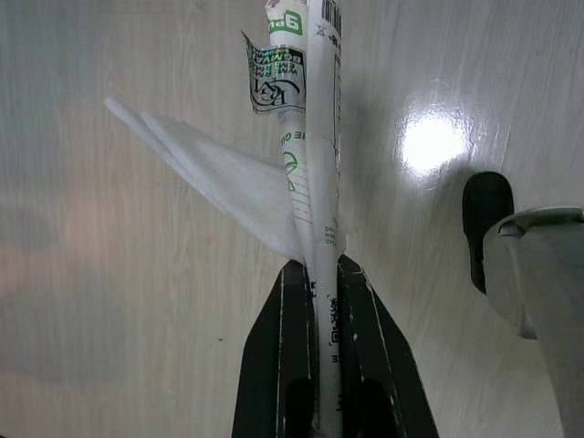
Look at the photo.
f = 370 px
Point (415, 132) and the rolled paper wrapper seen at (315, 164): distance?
Approximately 0.519 metres.

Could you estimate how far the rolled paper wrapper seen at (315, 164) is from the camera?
Approximately 0.096 metres.

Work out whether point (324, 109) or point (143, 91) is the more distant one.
Point (143, 91).

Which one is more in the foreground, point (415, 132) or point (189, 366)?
Point (415, 132).

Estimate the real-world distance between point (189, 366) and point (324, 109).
Approximately 0.747 metres.

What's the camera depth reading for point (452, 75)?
Approximately 0.540 metres.

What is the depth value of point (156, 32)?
Approximately 0.608 metres.

